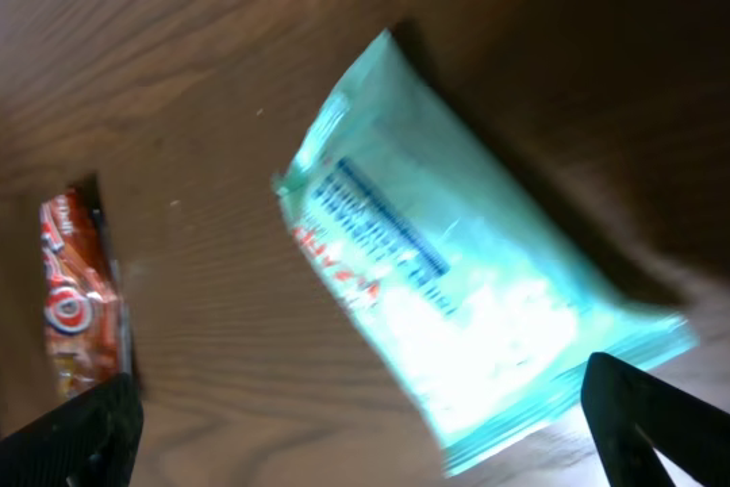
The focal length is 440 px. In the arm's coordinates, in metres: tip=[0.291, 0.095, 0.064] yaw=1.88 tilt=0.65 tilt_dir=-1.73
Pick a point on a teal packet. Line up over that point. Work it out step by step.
Teal packet: at (484, 309)
Where the gripper would land: (440, 335)
Gap right in the image ≈ 0.013 m
Gap up in the image ≈ 0.010 m
Image right, in the arm's axes = (cos(yaw), sin(yaw)) = (cos(1.88), sin(1.88)) = (-0.304, 0.953)
Image up, in the arm's axes = (-sin(yaw), cos(yaw)) = (-0.953, -0.304)
Move = gap right × image right + gap up × image up = 0.013 × (-0.304, 0.953) + 0.010 × (-0.953, -0.304) = (-0.013, 0.009) m
Target = tip + move = (0.291, 0.095) + (-0.013, 0.009) = (0.278, 0.104) m
Length of the move = √((-0.013)² + 0.009²) = 0.016 m
Lined up already (within 0.02 m)? 0.016 < 0.02, so yes
